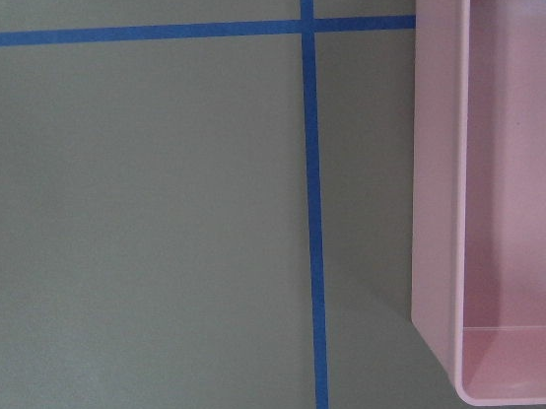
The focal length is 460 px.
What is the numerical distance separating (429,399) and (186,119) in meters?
0.295

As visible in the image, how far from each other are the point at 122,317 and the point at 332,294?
167 mm

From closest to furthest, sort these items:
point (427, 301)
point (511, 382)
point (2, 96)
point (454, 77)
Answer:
point (454, 77) < point (511, 382) < point (427, 301) < point (2, 96)

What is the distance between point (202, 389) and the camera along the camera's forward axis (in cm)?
36.5

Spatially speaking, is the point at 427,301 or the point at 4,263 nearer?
the point at 427,301

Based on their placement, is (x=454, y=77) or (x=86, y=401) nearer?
(x=454, y=77)

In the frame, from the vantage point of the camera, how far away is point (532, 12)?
34.7 cm

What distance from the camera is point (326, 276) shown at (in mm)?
361

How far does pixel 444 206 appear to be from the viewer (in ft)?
0.916

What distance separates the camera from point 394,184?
14.05 inches

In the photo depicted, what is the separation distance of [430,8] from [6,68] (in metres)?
0.307

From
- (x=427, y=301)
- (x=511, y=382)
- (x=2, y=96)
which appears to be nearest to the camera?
(x=511, y=382)

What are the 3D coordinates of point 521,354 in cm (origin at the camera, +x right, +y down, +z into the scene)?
(17.6, 10.6, 32.6)

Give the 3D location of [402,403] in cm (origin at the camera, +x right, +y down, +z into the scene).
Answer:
(10.5, 16.1, 37.1)

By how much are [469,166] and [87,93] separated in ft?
0.970

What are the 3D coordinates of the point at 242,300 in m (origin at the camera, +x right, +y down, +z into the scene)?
(-0.024, 0.075, 0.360)

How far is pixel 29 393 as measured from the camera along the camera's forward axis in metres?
0.360

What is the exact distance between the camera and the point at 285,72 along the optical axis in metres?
0.348

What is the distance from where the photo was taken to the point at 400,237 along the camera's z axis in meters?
0.360

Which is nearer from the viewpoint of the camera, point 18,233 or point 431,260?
point 431,260

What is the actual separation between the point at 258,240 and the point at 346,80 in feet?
0.458

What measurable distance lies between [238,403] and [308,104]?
0.243 m

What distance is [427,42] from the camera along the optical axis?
317mm
